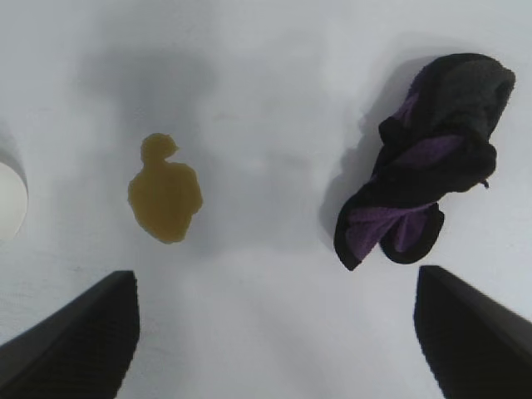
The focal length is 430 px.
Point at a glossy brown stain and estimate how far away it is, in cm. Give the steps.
Position in the image: (165, 199)
Opposite edges: (134, 178), (202, 201)
Apparent span = sqrt((202 - 134)^2 + (201 - 178)^2) = 72 px
Physical span: about 5.7 cm
Depth = focal length * physical span / apparent span = 430 * 5.7 / 72 = 34.0 cm
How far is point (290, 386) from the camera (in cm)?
29.2
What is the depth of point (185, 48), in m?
0.321
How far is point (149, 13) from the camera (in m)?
0.328
